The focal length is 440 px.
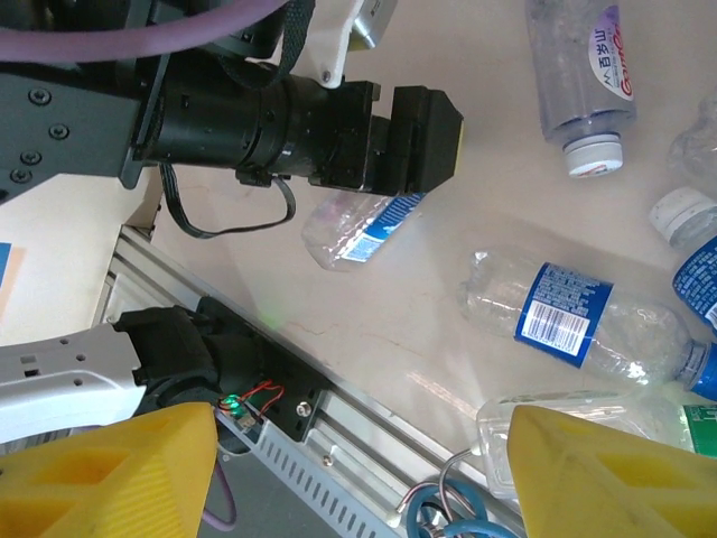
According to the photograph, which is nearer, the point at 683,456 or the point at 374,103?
the point at 683,456

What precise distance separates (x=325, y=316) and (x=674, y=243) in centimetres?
27.9

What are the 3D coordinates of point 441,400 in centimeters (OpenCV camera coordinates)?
(6.9, 10.5, 35.2)

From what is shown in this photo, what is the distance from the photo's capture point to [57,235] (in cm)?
56.4

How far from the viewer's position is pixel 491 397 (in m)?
0.331

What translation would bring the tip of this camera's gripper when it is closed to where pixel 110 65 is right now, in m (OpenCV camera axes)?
(-0.089, -0.106, 0.062)

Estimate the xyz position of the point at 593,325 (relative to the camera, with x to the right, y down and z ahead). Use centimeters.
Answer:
(13.4, 3.2, 24.8)

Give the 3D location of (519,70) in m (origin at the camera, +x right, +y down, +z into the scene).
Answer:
(0.125, -0.153, 0.336)

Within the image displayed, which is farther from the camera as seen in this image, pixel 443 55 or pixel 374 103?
pixel 374 103

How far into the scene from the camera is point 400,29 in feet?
1.304

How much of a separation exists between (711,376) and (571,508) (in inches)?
8.83

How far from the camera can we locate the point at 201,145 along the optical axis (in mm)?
196

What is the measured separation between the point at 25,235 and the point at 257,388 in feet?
1.189

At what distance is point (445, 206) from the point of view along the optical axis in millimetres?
362

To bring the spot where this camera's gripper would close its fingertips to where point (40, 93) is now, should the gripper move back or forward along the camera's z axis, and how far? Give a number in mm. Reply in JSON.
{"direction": "forward", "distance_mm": 44}

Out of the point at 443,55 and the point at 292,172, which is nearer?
the point at 292,172

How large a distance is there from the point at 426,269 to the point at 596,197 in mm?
135

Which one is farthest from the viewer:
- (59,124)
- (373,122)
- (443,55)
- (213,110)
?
(443,55)

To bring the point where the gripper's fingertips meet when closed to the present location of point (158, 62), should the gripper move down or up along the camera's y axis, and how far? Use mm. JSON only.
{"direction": "up", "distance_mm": 113}

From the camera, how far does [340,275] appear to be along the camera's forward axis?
0.415m

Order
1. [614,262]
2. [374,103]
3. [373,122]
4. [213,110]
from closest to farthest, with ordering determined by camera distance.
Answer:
[213,110]
[373,122]
[614,262]
[374,103]

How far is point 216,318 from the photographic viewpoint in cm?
49.0

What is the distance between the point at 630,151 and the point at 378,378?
257mm

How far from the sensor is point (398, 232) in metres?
0.384

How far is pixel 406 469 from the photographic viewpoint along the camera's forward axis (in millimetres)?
365

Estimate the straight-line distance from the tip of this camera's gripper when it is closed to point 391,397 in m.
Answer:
0.294

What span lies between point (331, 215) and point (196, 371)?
6.42 inches
